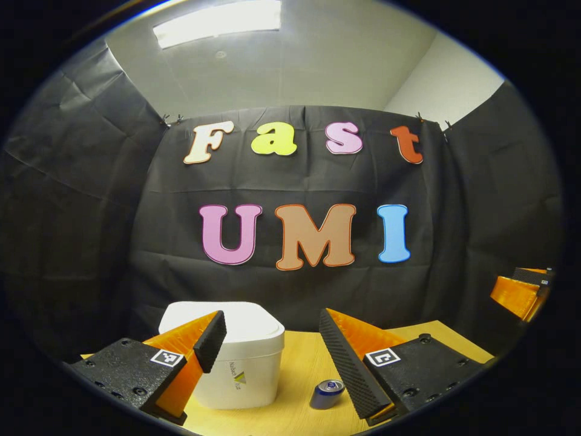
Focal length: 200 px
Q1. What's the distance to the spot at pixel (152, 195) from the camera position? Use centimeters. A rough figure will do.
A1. 82 cm

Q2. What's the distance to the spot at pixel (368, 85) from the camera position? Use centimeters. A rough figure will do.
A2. 136 cm

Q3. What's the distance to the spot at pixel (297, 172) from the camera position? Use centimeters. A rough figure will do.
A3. 83 cm

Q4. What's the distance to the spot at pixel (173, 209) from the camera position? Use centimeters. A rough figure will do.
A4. 81 cm

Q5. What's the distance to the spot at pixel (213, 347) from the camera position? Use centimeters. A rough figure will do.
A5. 10 cm

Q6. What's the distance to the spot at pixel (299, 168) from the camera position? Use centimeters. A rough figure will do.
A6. 83 cm

